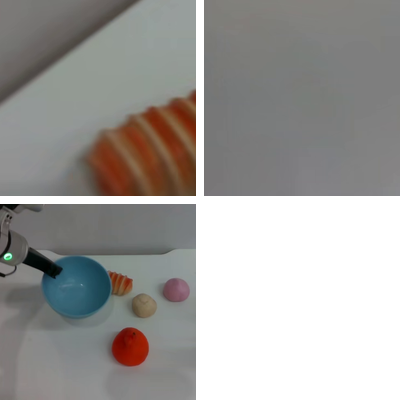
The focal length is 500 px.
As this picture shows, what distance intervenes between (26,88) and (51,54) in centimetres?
6.2

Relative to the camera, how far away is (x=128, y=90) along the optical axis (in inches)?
14.71

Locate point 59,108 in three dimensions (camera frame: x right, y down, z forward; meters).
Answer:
(-0.028, 0.008, 0.362)

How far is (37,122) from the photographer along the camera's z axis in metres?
0.355

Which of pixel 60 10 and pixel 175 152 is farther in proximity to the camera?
pixel 60 10

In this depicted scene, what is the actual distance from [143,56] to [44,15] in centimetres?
8.4

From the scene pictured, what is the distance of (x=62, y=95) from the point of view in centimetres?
36.9

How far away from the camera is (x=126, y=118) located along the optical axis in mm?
360

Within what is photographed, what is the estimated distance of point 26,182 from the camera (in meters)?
0.331

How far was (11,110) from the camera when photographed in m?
0.359

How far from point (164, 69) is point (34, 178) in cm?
13.0

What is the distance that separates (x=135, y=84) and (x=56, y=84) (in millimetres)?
59

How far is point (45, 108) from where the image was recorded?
1.187 ft

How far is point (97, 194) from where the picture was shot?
12.94 inches

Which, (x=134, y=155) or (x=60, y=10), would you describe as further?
(x=60, y=10)

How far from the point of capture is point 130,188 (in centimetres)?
29.8

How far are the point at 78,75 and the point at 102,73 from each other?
18 millimetres

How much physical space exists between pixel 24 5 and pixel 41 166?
0.114m

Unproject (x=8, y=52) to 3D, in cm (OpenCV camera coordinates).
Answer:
(-6.8, -3.5, 37.5)

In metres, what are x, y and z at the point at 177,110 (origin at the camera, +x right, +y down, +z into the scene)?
(0.051, 0.008, 0.325)

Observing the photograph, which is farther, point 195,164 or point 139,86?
point 139,86
